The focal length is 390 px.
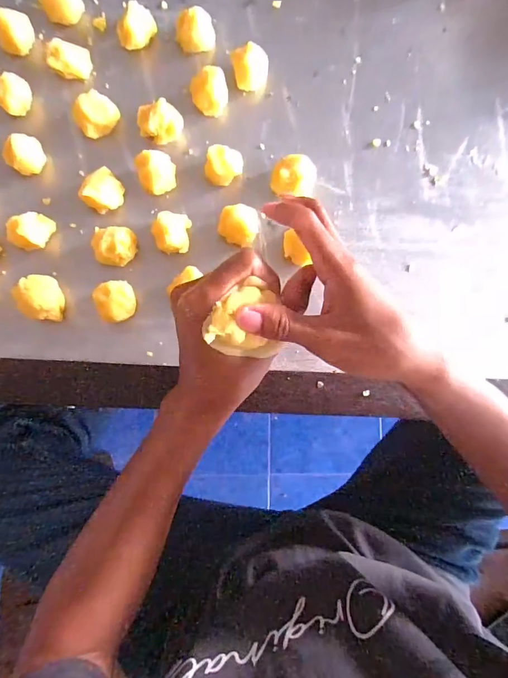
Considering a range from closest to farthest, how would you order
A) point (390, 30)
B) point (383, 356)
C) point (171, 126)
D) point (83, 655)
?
point (383, 356) < point (83, 655) < point (171, 126) < point (390, 30)

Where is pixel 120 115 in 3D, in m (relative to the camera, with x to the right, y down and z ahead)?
(-0.119, -0.200, 0.347)

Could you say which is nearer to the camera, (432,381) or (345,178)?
(432,381)

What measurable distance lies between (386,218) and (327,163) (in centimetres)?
7.5

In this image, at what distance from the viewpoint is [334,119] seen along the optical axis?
363 millimetres

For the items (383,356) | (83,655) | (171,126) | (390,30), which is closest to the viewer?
(383,356)

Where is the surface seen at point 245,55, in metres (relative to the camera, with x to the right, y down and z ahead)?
(-0.008, -0.247, 0.338)

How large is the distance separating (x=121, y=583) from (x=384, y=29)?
1.749 ft

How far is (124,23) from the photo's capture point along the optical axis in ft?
1.105

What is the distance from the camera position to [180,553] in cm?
39.1

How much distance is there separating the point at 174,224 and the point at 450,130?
0.274 metres

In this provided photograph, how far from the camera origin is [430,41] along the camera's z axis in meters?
0.374

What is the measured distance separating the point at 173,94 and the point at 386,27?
0.216 metres

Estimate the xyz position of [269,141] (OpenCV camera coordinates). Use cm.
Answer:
(1.4, -18.2, 35.8)

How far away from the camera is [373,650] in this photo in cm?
24.6

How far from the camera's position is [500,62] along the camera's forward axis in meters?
0.376

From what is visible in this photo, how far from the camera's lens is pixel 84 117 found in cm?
32.8

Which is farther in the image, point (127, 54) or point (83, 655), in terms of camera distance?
point (127, 54)

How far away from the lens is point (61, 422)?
560 millimetres

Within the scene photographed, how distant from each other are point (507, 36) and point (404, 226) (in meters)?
0.223

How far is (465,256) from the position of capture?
34.9 cm

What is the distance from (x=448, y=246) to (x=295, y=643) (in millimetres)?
339
